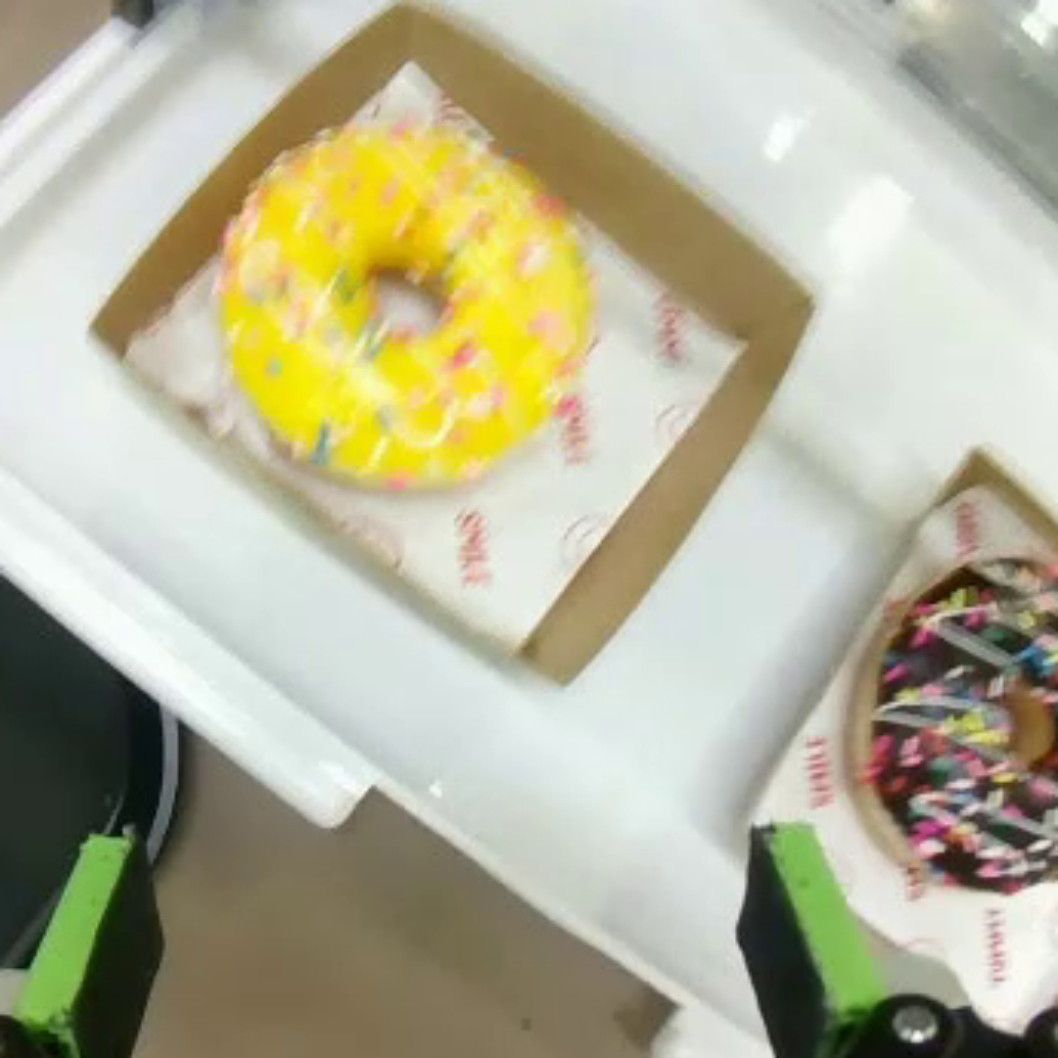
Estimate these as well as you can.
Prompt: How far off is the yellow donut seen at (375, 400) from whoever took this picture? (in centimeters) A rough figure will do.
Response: 25cm

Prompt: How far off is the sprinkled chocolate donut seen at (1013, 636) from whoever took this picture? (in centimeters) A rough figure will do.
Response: 26cm

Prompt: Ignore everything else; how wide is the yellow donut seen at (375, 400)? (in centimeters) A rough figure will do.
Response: 9cm

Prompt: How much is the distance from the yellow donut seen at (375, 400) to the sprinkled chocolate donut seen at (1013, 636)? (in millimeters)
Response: 178mm

